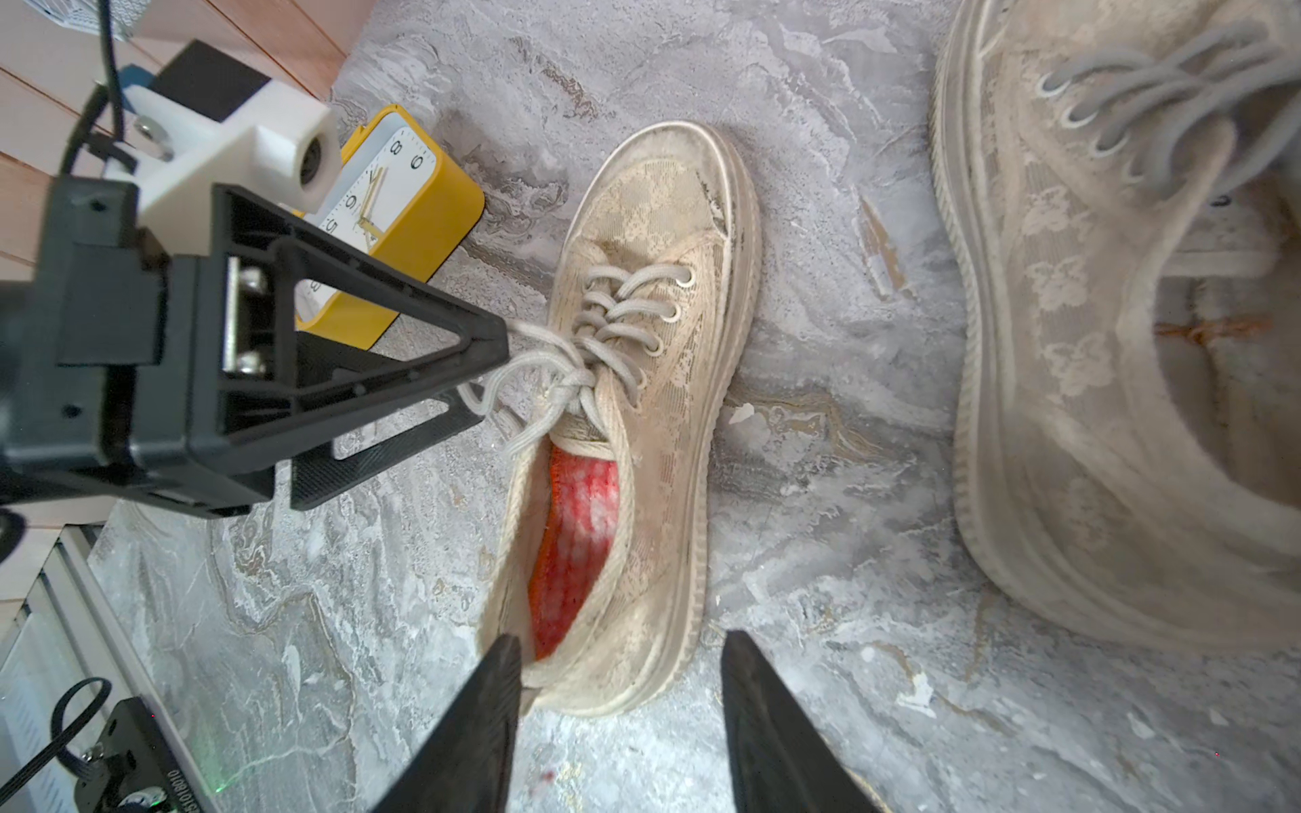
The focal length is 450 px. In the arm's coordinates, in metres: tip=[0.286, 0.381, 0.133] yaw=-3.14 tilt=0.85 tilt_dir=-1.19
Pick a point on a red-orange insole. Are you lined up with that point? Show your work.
Red-orange insole: pixel (585, 478)
Spot straight below the gripper: (731, 607)
Gap right in the image ~ -0.048 m
Gap up in the image ~ 0.048 m
Image right, in the arm's axes = (cos(yaw), sin(yaw)) = (cos(-3.14), sin(-3.14)) = (-1.000, -0.002)
Image up, in the arm's axes = (-sin(yaw), cos(yaw)) = (0.002, -1.000)
Move = gap right * image right + gap up * image up = -0.048 * (-1.000, -0.002) + 0.048 * (0.002, -1.000) = (0.048, -0.048) m
Goal = tip + move = (0.286, 0.381) + (0.048, -0.048) = (0.334, 0.333) m
Length of the move = sqrt(0.048**2 + (-0.048)**2) = 0.068 m
Lined up (within 0.02 m)? 0.068 >= 0.02, so no
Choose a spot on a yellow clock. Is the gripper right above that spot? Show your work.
Yellow clock: pixel (404, 201)
Spot straight below the gripper: (731, 607)
Gap right in the image ~ -0.199 m
Gap up in the image ~ 0.231 m
Image right, in the arm's axes = (cos(yaw), sin(yaw)) = (cos(-3.14), sin(-3.14)) = (-1.000, -0.002)
Image up, in the arm's axes = (-sin(yaw), cos(yaw)) = (0.002, -1.000)
Move = gap right * image right + gap up * image up = -0.199 * (-1.000, -0.002) + 0.231 * (0.002, -1.000) = (0.199, -0.231) m
Goal = tip + move = (0.286, 0.381) + (0.199, -0.231) = (0.485, 0.150) m
Length of the move = sqrt(0.199**2 + (-0.231)**2) = 0.305 m
Lined up (within 0.02 m)? 0.305 >= 0.02, so no
